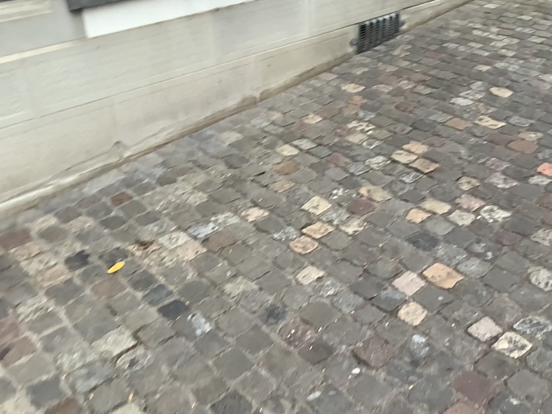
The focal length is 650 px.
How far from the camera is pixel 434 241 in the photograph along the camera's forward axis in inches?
87.0

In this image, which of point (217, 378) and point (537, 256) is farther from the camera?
point (537, 256)

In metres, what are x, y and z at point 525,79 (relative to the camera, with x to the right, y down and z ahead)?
(1.28, -0.65, 3.33)

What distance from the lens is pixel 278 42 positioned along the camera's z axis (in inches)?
127

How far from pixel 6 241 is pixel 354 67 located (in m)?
2.07

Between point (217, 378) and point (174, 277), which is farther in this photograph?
point (174, 277)

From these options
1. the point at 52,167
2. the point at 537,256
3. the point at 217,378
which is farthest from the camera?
the point at 52,167

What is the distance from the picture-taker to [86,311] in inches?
79.2

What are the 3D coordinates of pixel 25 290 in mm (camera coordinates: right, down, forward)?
(-822, 273, 2124)

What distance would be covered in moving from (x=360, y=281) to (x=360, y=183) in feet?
1.96

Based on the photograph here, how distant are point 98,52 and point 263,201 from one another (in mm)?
881

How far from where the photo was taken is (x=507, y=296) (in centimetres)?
195

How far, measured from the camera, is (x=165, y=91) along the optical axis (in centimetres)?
286

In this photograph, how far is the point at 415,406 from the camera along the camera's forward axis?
5.32 feet

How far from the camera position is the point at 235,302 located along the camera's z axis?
2.00m

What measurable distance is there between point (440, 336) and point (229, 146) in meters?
1.42

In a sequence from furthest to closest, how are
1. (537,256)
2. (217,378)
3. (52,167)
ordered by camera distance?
(52,167), (537,256), (217,378)

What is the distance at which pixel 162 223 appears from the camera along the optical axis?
7.90 ft

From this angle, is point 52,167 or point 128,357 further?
point 52,167

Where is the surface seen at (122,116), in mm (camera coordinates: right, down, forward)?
(-644, -381, 2748)

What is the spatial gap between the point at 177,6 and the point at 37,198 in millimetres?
987

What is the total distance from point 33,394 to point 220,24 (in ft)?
6.08

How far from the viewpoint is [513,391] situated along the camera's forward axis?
1.64 metres
